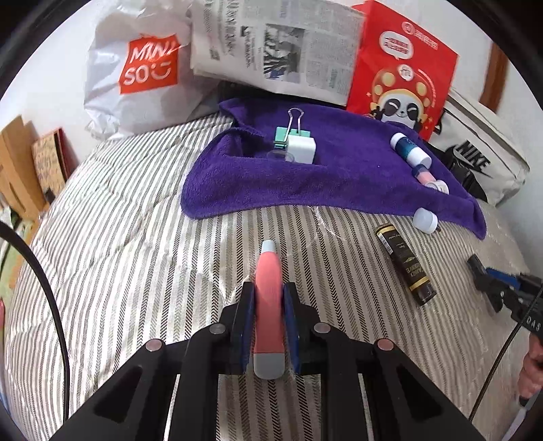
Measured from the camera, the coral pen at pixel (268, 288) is 12 centimeters away.
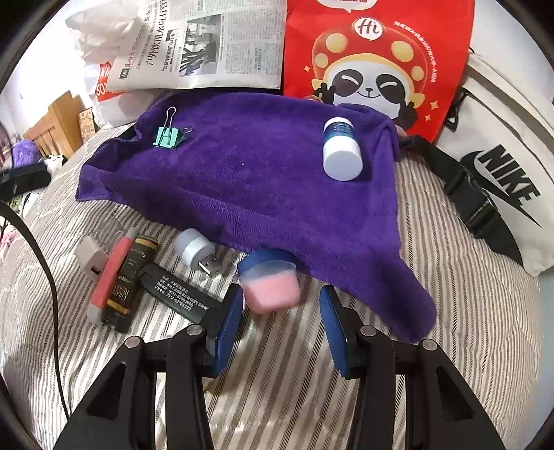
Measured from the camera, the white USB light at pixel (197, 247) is 13 centimeters away.
